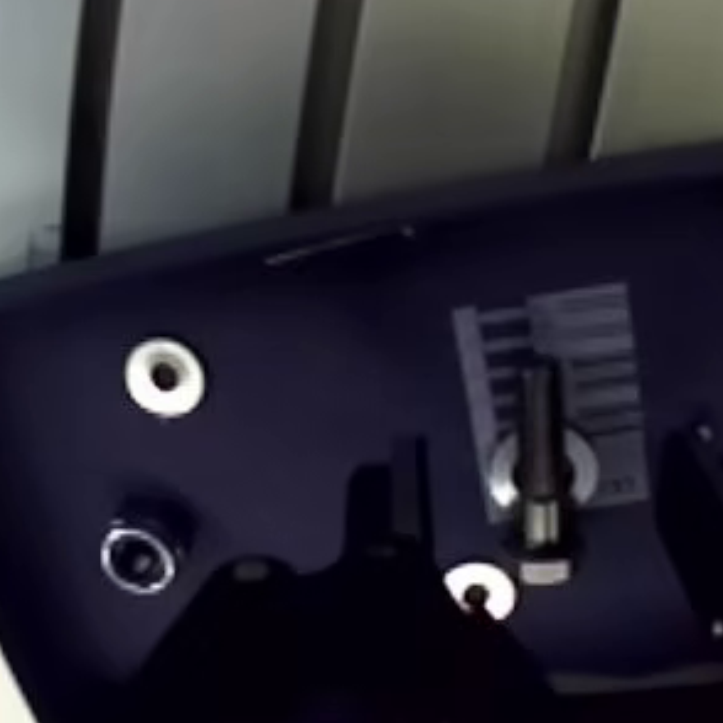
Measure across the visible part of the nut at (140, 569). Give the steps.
Physical span ≈ 1.5 cm
Opposite edges: (140, 527), (140, 593)
Span in pixels = 593 − 527 = 66 px
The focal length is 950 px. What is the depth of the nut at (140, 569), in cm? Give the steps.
Depth = focal length × physical span / span in pixels = 950 × 1.5 / 66 = 21.6 cm
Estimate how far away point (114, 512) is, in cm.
21.4
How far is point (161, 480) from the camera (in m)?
0.210
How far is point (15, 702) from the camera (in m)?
0.250
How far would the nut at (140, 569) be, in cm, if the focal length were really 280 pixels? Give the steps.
Depth = focal length × physical span / span in pixels = 280 × 1.5 / 66 = 6.4 cm
